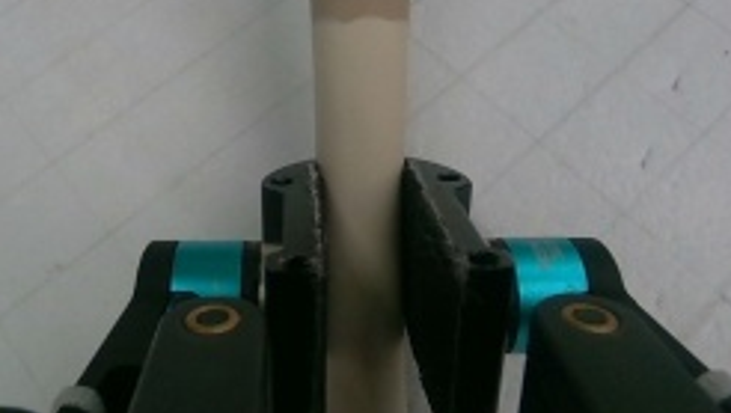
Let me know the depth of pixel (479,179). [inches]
4.8 inches
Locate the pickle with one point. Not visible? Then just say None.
None
